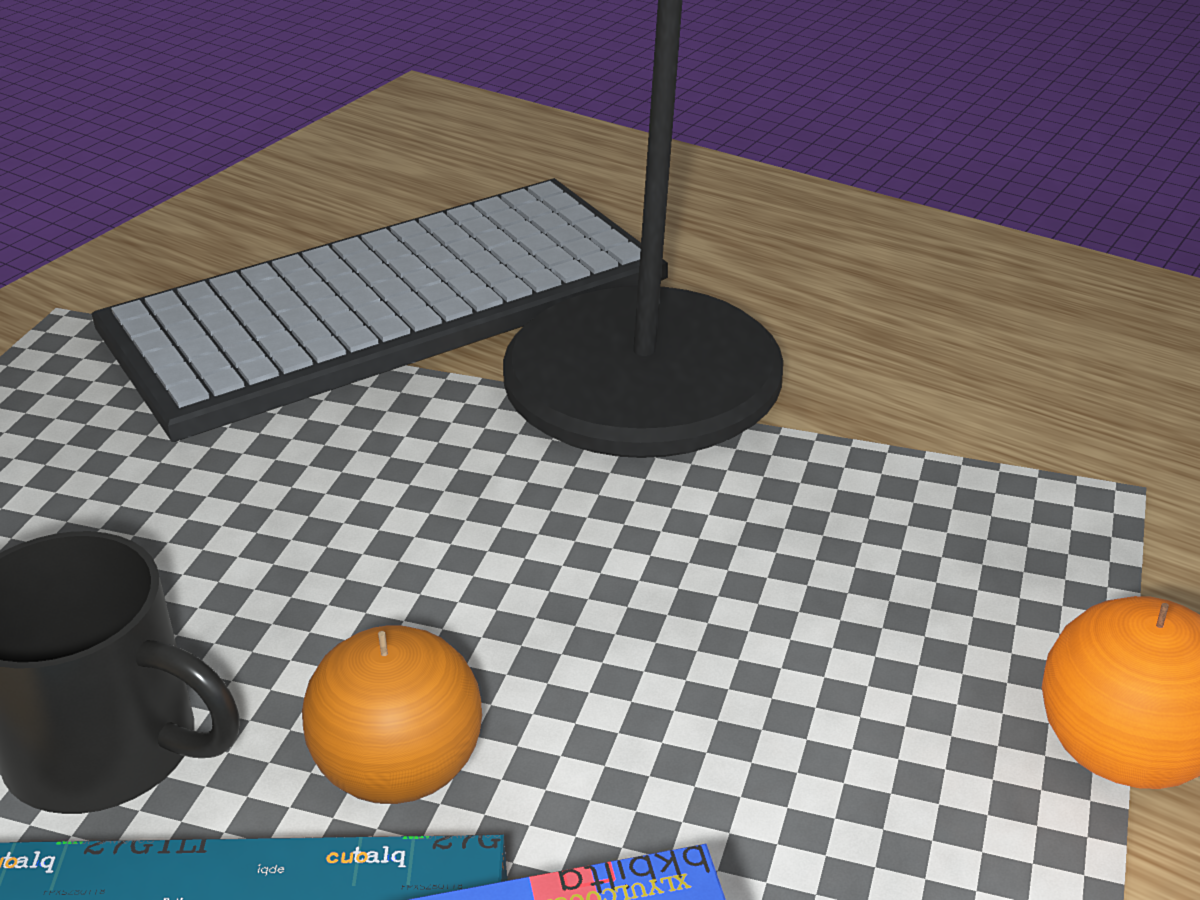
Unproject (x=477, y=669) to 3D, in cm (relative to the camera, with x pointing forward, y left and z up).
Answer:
(64.9, 5.1, -9.2)

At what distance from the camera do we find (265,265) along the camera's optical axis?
35.26 inches

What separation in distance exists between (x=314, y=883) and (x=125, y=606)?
16.5 cm

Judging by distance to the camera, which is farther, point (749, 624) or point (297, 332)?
point (297, 332)

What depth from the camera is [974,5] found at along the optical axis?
10.787 feet

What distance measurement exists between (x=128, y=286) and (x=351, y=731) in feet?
1.495

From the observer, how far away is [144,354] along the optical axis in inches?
32.31

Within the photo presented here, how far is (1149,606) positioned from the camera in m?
0.577

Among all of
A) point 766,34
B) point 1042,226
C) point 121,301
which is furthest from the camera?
point 766,34

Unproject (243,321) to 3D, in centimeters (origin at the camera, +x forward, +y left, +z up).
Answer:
(84.7, 19.5, 7.0)

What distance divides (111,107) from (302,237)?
2.175m

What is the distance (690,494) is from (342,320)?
23.0 cm

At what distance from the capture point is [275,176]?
1.033 metres

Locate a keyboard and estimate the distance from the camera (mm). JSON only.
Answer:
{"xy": [362, 305], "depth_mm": 859}

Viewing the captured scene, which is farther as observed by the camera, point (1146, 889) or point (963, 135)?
point (963, 135)

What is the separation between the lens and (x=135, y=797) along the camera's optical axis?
596 mm

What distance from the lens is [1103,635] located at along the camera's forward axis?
56.9cm

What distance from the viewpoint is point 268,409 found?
80.3 centimetres
